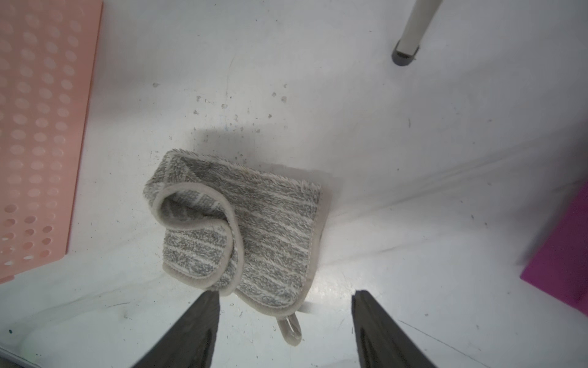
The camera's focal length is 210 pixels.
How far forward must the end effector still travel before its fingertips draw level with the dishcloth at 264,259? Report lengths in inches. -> 2.8
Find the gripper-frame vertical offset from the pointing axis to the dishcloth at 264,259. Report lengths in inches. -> 1.9 down
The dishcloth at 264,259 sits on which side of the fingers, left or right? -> left
